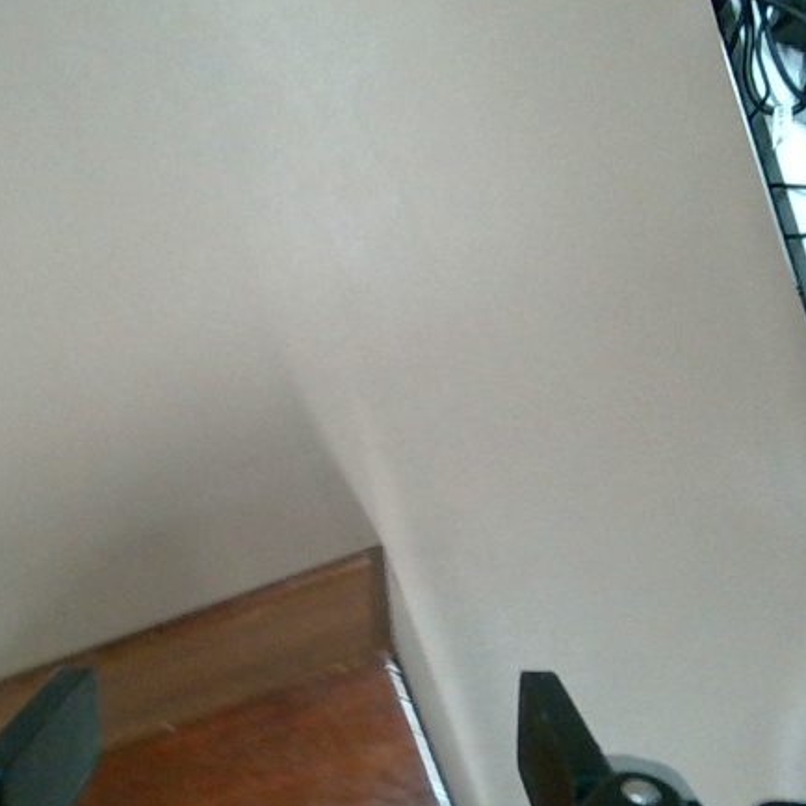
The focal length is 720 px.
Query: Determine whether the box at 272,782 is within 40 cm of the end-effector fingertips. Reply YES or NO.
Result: YES
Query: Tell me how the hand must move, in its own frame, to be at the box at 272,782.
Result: 2.8 cm to the left, 11.9 cm down and 16.8 cm forward
